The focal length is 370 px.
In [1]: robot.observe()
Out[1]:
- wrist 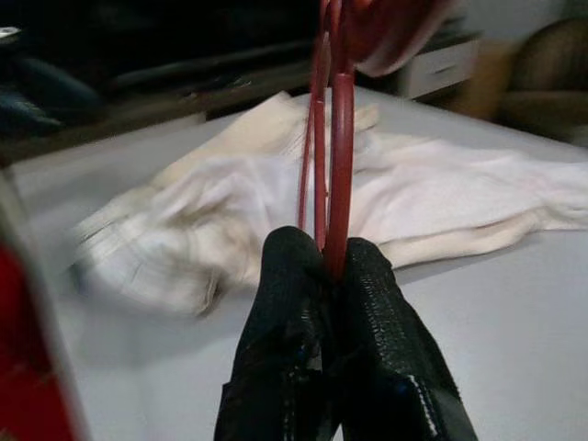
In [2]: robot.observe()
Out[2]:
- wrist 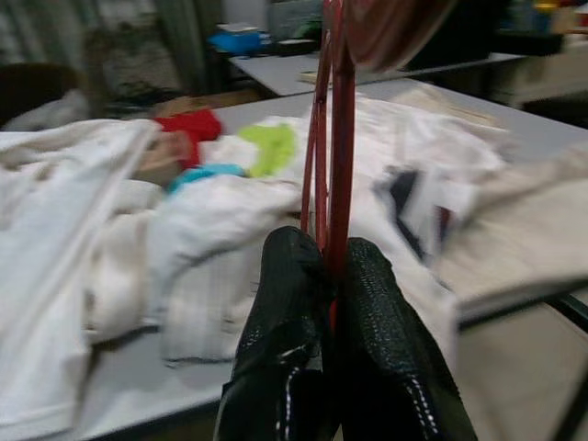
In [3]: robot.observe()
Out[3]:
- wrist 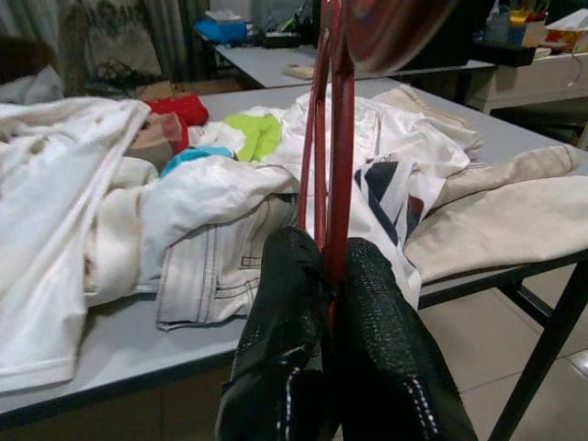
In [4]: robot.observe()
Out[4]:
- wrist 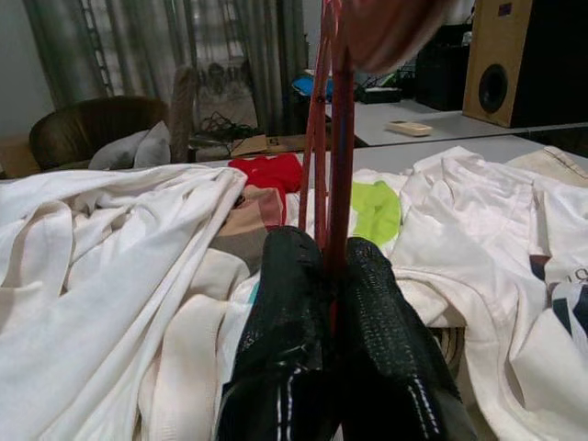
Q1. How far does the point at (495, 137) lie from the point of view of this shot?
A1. 78.3 centimeters from the camera.

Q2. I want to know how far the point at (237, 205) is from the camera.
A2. Its depth is about 30.8 centimeters.

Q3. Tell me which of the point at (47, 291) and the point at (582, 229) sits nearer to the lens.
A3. The point at (47, 291) sits closer.

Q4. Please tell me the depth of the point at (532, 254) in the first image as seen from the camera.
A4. Roughly 33.9 centimeters.

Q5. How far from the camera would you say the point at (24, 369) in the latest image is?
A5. Roughly 20.4 centimeters.

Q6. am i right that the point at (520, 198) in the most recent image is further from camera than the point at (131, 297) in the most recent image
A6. Yes.

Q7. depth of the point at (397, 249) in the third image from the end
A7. Roughly 24.2 centimeters.

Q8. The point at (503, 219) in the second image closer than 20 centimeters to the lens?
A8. No.

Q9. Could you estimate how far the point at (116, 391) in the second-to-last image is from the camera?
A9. Roughly 24.2 centimeters.

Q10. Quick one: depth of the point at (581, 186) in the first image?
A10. Approximately 41.6 centimeters.

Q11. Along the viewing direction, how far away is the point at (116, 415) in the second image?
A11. Close to 22.6 centimeters.

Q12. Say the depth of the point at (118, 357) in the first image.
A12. Roughly 27.4 centimeters.

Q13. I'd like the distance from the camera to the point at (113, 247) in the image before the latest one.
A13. Roughly 26.6 centimeters.

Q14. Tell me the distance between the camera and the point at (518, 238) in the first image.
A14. 35.6 centimeters, roughly.

